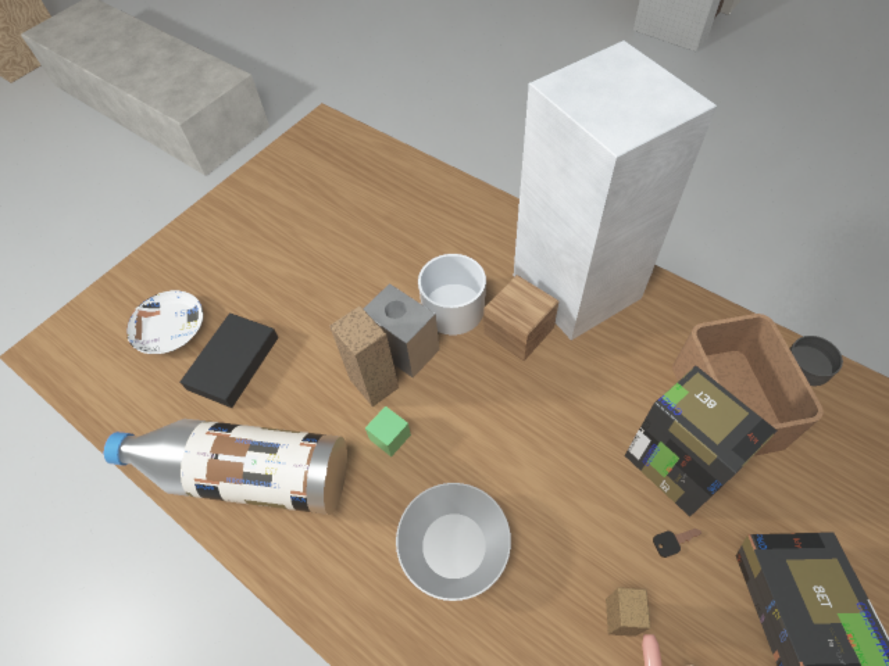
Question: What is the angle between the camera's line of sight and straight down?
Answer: 32 degrees.

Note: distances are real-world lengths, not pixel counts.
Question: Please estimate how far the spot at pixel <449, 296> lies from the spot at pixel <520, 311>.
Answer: 10.5 centimetres.

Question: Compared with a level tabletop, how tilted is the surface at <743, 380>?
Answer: 0 degrees.

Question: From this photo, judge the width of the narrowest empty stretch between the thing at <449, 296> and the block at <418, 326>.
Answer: 1.6 centimetres.

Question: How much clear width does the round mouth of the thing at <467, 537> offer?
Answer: 9.5 centimetres.

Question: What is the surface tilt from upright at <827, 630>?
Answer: 75 degrees.

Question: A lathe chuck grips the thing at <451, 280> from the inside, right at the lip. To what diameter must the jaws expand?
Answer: 6.5 centimetres.

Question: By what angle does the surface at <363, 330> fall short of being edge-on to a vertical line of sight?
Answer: 90 degrees.

